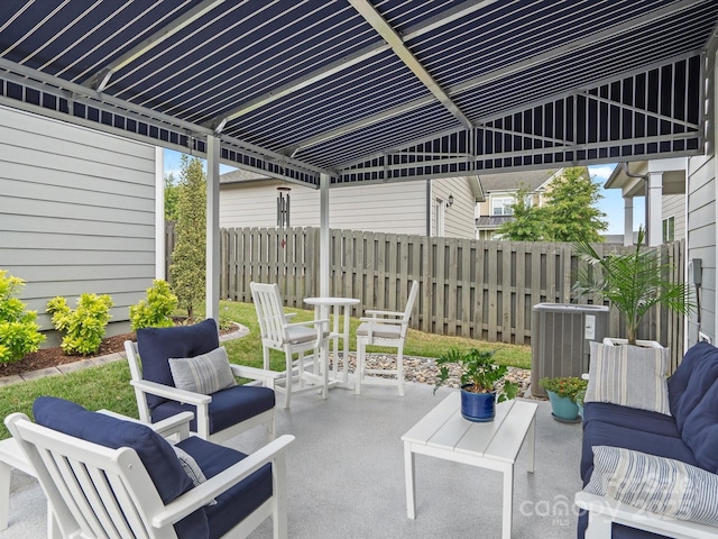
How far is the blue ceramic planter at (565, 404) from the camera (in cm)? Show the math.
Endpoints: (547, 390), (579, 420)
Real span ≈ 38.7 cm
Apparent span = √((579 - 547)² + (420 - 390)²) = 44 px
Focal length ≈ 450 px
Distance from the camera = focal length · real span / apparent span = 450 · 38.7 / 44 = 395.8 cm
